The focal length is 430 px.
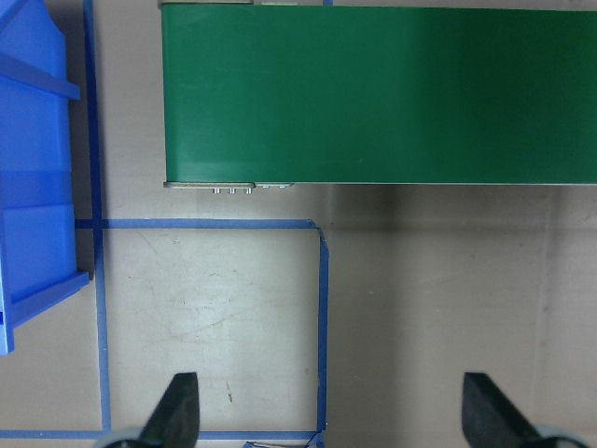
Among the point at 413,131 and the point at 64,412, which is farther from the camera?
the point at 64,412

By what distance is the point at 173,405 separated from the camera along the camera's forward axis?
0.401 ft

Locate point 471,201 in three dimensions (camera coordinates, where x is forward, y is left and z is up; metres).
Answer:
(0.461, -0.182, 0.026)

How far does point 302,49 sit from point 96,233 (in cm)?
28.4

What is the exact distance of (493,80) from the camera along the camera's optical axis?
381 mm

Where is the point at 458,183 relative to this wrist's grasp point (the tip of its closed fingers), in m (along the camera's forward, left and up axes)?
(0.230, -0.130, 0.096)

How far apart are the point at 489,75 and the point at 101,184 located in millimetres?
392

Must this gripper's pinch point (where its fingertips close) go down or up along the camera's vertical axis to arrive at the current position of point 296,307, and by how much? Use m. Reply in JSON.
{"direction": "down", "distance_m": 0.032}

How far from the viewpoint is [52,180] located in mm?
410

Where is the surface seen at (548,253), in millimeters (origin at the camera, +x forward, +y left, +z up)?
(469, -269, -30)

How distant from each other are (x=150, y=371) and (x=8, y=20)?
0.356 meters

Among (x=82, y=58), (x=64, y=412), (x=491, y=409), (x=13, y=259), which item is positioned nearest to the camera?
(x=491, y=409)

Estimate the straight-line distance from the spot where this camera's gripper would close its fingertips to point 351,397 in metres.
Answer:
0.354

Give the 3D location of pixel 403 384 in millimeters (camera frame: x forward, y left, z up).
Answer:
(484, -115, -177)

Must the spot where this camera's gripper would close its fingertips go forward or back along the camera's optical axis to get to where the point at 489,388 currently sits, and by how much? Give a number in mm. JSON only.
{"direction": "back", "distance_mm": 29}

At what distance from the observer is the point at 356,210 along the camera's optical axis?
18.13 inches

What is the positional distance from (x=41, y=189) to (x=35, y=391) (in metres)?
0.241

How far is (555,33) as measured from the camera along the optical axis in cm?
37.7

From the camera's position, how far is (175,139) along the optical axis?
381mm

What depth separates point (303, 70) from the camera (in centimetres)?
37.7

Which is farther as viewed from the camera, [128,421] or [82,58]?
[128,421]

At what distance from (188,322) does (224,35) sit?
293 mm

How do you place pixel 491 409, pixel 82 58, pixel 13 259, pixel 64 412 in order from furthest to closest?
pixel 64 412, pixel 82 58, pixel 13 259, pixel 491 409

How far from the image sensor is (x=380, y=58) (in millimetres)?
377

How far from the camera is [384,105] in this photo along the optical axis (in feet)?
1.252

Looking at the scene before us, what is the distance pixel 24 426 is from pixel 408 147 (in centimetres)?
51.0

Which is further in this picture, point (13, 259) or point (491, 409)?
point (13, 259)
